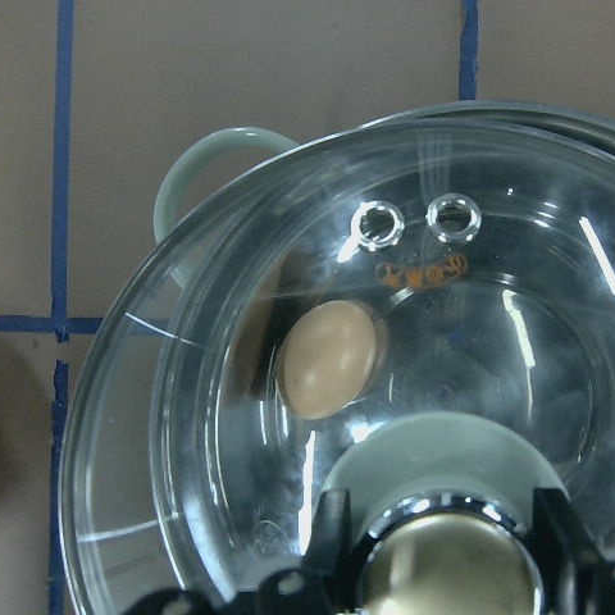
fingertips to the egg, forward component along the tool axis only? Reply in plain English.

Around 10.3 cm forward.

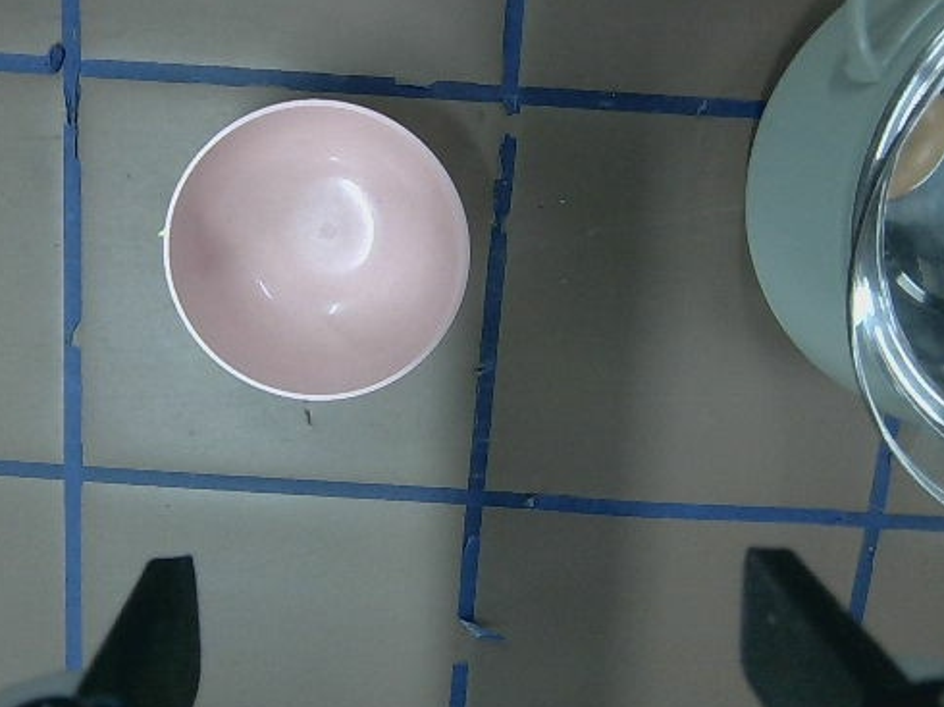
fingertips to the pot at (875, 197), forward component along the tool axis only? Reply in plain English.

Around 21.1 cm forward.

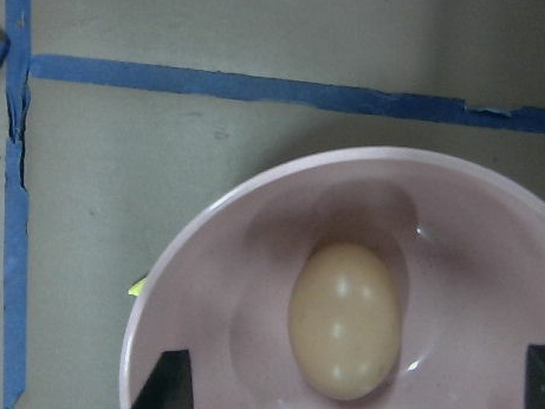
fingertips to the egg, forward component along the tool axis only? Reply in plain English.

Around 3.4 cm forward.

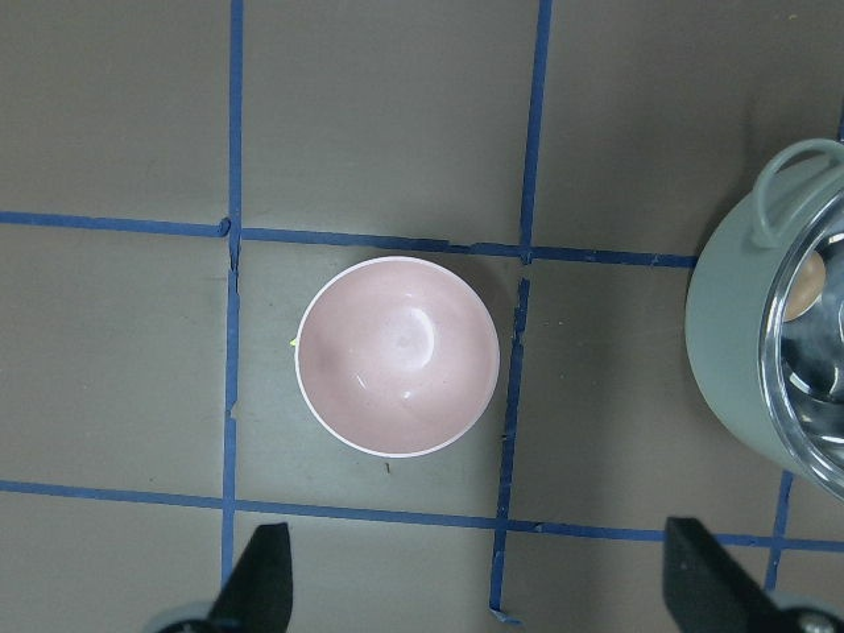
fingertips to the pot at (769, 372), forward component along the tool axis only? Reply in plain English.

Around 21.6 cm forward.

